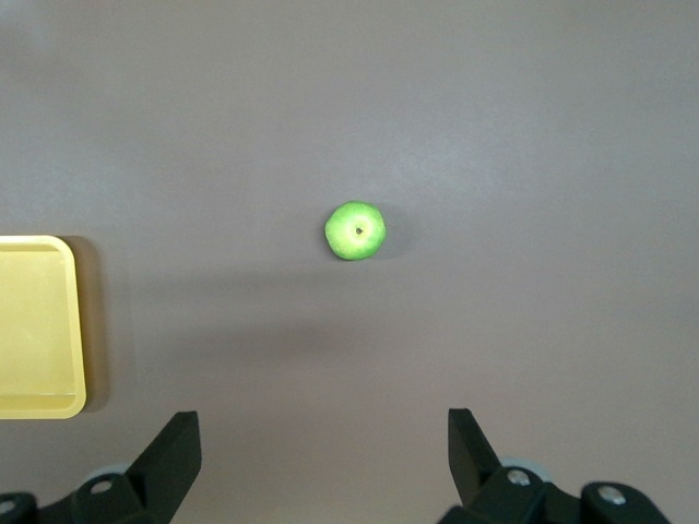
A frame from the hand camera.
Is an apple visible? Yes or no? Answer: Yes.
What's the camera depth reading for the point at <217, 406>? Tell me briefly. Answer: Its depth is about 62.5 centimetres.
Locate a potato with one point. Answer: I can't spot any potato.
